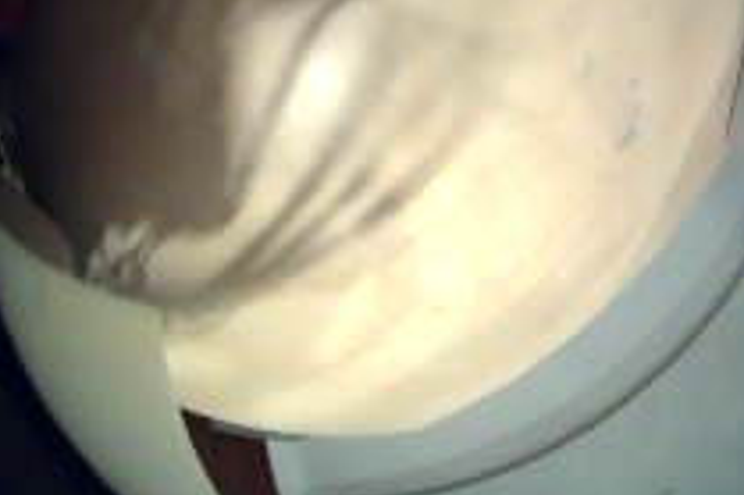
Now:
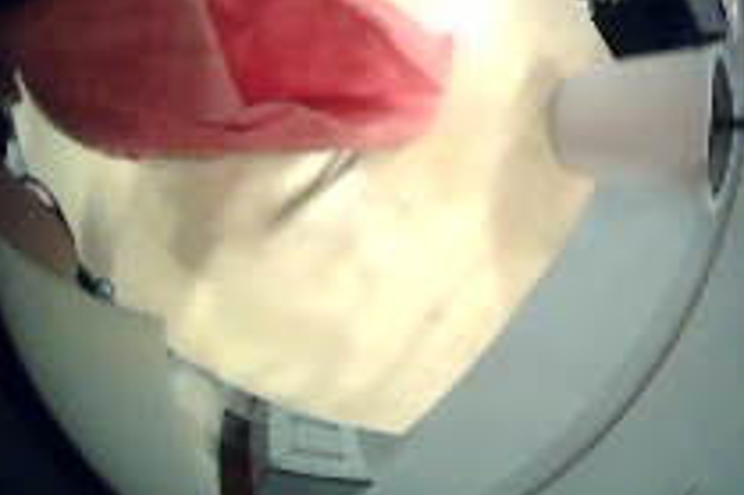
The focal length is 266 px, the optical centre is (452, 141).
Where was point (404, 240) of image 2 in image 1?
[594, 206]
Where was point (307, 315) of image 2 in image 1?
[336, 358]
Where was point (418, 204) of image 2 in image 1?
[644, 133]
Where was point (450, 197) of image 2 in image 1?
[671, 131]
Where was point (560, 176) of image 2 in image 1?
[722, 136]
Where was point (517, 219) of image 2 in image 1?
[685, 184]
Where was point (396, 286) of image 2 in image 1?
[534, 291]
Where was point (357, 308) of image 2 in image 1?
[449, 335]
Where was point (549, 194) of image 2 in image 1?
[710, 157]
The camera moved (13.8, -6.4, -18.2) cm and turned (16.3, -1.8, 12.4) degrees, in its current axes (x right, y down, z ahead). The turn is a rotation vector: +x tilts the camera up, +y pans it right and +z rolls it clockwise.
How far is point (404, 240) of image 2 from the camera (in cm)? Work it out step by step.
Same point in image 1: (594, 206)
Lens distortion: too large to triangulate
Estimated depth ≈ 29.0 cm
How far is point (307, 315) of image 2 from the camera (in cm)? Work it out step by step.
Same point in image 1: (336, 358)
Lens distortion: too large to triangulate
Estimated depth ≈ 24.6 cm
